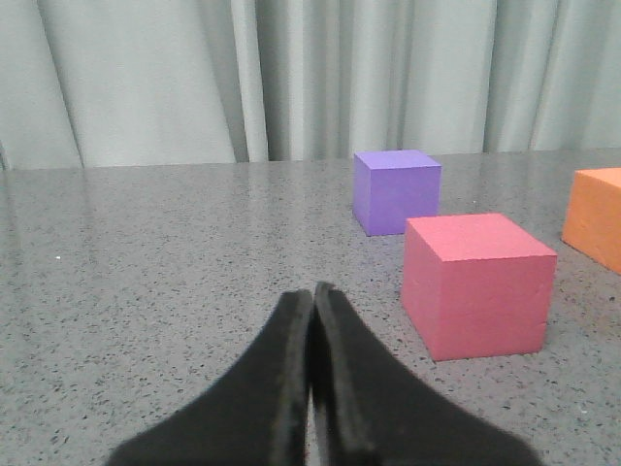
The purple cube located at 395,182 has a width of 3.0 in.
The real-world width of the pink-red cube located at 479,276 is close to 3.3 in.
Of the two, the orange cube located at 592,230 and the pink-red cube located at 479,276, the farther is the orange cube.
